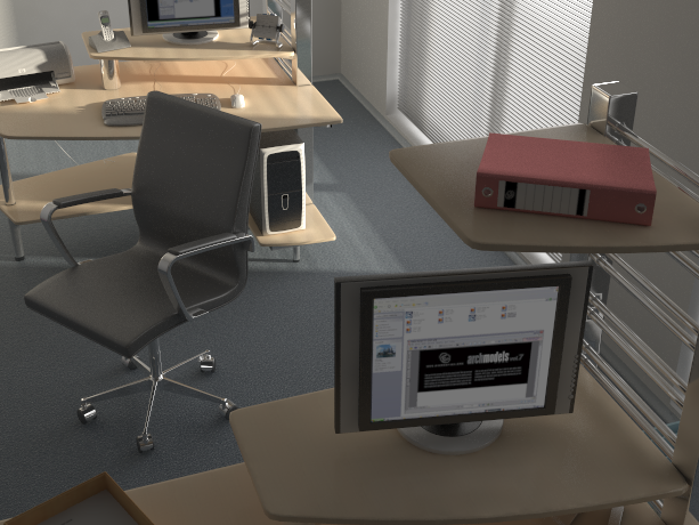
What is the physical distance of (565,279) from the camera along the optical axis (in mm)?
2001

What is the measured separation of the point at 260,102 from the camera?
13.9 ft

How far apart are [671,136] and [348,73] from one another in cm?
335

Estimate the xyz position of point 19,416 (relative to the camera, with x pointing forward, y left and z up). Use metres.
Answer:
(3.64, 1.16, -0.54)

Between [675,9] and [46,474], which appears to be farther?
[46,474]

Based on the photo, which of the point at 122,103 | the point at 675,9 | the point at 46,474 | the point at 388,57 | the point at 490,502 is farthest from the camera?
the point at 388,57

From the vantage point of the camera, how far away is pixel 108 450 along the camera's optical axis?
11.5 ft

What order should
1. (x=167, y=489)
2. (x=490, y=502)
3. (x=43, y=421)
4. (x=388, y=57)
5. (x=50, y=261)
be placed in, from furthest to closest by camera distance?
1. (x=388, y=57)
2. (x=50, y=261)
3. (x=43, y=421)
4. (x=167, y=489)
5. (x=490, y=502)

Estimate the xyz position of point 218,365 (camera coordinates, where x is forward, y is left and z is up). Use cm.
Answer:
(390, 50, -39)

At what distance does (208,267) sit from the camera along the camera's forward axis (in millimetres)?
3519

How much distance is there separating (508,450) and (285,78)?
2.70m

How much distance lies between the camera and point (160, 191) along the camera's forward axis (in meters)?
3.50

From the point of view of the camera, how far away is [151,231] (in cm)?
363

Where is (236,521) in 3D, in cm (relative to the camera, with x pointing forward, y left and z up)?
(221, 24, -55)

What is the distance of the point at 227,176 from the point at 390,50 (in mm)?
2611

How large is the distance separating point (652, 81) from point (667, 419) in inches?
47.2

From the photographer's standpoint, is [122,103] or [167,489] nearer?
[167,489]

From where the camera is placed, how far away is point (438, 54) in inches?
204

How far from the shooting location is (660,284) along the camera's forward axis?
3.55m

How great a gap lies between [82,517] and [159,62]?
9.64ft

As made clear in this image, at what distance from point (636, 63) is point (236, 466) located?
79.3 inches

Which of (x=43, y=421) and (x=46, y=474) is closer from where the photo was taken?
(x=46, y=474)

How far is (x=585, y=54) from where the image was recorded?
152 inches
